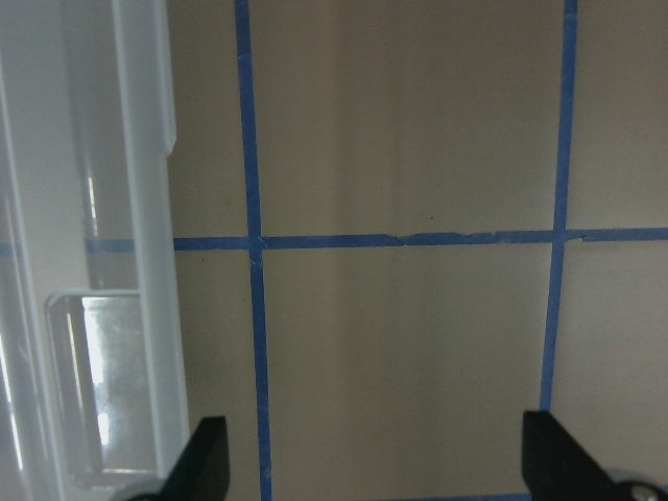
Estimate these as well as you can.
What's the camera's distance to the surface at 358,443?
411mm
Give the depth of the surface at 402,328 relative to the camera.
390mm
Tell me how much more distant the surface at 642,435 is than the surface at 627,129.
59mm
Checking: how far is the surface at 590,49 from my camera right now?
350mm
